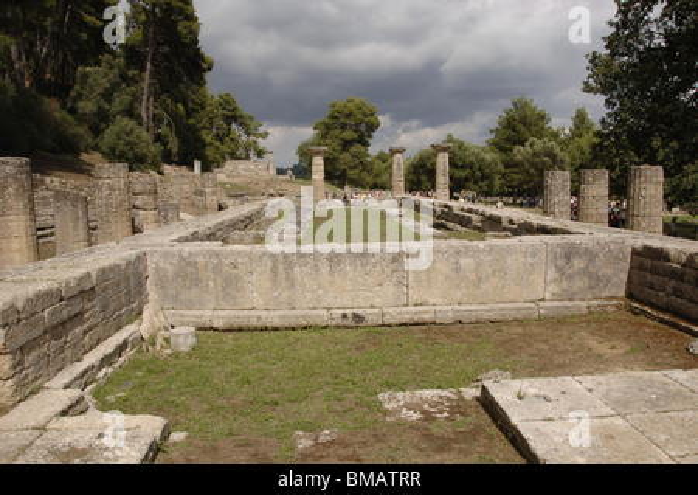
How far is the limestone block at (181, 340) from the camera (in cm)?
569.1
